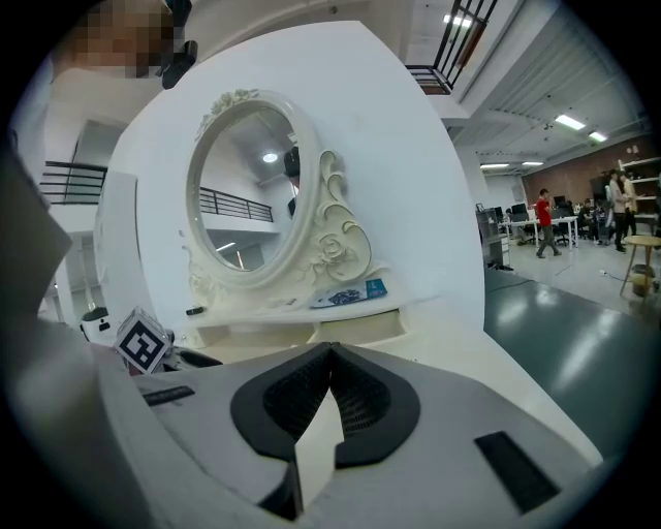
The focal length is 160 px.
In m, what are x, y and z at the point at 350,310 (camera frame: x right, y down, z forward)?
(0.032, 0.072, 0.237)

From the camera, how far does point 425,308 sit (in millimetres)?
366

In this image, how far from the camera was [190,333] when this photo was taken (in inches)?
14.18

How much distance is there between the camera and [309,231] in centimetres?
35.5

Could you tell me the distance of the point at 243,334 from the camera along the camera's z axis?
1.423 ft

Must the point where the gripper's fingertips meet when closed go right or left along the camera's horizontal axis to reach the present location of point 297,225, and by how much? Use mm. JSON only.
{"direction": "left", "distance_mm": 68}

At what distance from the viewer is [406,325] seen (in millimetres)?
200

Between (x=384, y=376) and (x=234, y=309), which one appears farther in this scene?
(x=234, y=309)

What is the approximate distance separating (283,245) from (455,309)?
1.633 ft

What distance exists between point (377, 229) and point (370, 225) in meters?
0.021

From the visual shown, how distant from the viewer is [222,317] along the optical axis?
35.1 cm

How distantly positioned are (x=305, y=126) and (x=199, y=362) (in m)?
0.579

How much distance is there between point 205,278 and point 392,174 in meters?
0.664

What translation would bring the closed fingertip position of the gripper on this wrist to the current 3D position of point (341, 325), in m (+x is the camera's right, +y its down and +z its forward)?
(0.026, 0.054, 0.153)

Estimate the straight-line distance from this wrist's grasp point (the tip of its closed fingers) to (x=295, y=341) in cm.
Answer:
27.8

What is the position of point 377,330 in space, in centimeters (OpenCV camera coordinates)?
(8.2, 11.4, 25.2)

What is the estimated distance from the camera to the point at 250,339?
15.47 inches

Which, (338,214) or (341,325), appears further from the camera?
(338,214)

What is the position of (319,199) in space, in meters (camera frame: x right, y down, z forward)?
(-0.024, -0.147, 0.340)

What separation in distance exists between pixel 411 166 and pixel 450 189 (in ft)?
0.398

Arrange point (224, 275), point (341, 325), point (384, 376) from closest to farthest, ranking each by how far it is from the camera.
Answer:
point (384, 376), point (341, 325), point (224, 275)

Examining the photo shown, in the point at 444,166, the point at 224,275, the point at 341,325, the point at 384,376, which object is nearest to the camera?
the point at 384,376

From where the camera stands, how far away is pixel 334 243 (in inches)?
13.18

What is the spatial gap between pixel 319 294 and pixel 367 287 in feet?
0.336

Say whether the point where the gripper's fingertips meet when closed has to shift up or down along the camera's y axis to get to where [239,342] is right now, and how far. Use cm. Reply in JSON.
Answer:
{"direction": "down", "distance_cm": 17.2}

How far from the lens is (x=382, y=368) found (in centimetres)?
7.0

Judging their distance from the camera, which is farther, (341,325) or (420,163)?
(420,163)
